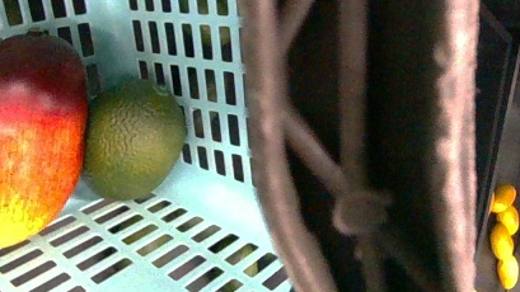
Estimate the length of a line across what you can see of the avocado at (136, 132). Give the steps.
True size: about 7.0 cm
Endpoints: (130, 200), (141, 80)
Size in the image = sqrt((141 - 130)^2 + (200 - 80)^2) = 121 px
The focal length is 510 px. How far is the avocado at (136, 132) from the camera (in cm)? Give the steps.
Depth = focal length * true size / size in the image = 510 * 7.0 / 121 = 29.5 cm
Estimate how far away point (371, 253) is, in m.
0.056
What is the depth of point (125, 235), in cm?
29.7
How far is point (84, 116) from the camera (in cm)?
26.6
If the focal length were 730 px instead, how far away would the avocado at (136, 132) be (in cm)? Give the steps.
Depth = focal length * true size / size in the image = 730 * 7.0 / 121 = 42.2 cm
